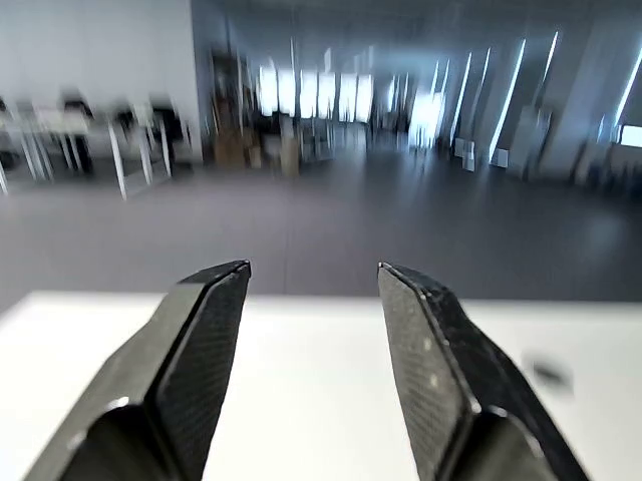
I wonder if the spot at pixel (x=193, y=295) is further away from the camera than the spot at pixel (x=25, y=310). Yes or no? no
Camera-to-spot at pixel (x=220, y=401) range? approximately 0.076 m
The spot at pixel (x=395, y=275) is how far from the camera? approximately 0.084 m
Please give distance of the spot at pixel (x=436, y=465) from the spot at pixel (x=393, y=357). approximately 0.031 m
